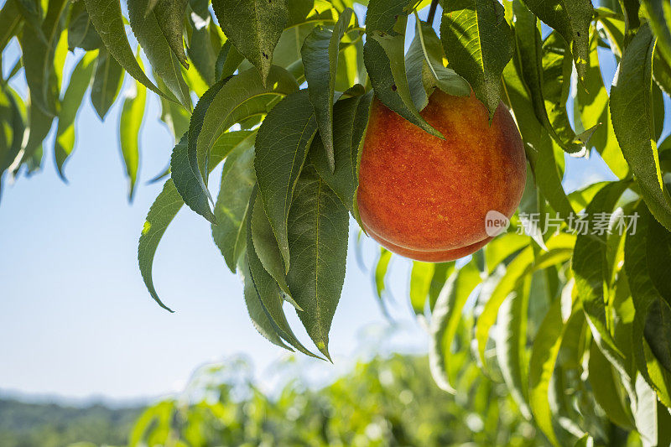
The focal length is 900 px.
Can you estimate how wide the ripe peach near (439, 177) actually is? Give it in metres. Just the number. 0.074
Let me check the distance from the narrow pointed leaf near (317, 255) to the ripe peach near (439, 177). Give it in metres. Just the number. 0.060
